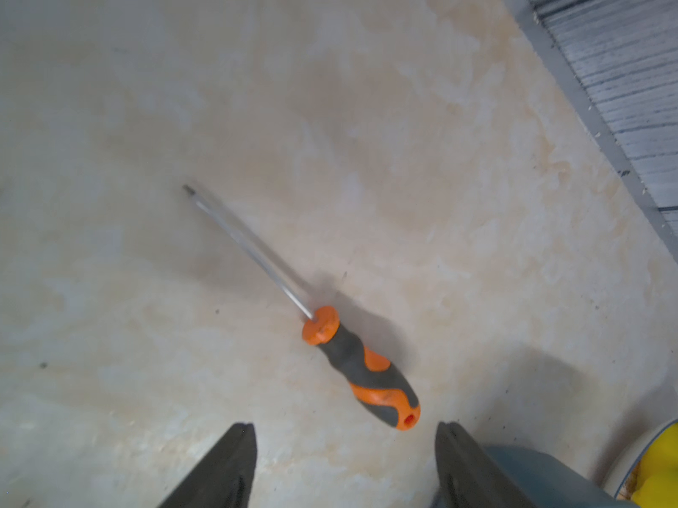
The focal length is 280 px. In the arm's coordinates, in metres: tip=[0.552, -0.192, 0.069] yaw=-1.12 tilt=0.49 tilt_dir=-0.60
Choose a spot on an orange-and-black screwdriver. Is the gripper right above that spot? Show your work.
Orange-and-black screwdriver: at (380, 387)
Spot straight below the gripper: (293, 354)
Gap right in the image ≈ 0.035 m
Gap up in the image ≈ -0.011 m
Image right, in the arm's axes = (cos(yaw), sin(yaw)) = (cos(-1.12), sin(-1.12)) = (0.436, -0.900)
Image up, in the arm's axes = (-sin(yaw), cos(yaw)) = (0.900, 0.436)
Move = gap right × image right + gap up × image up = 0.035 × (0.436, -0.900) + (-0.011) × (0.900, 0.436) = (0.005, -0.036) m
New position = tip + move = (0.552, -0.192) + (0.005, -0.036) = (0.557, -0.228) m
Length of the move = √(0.005² + (-0.036)²) = 0.036 m
Lined up (within 0.02 m)? 0.036 ≥ 0.02, so no
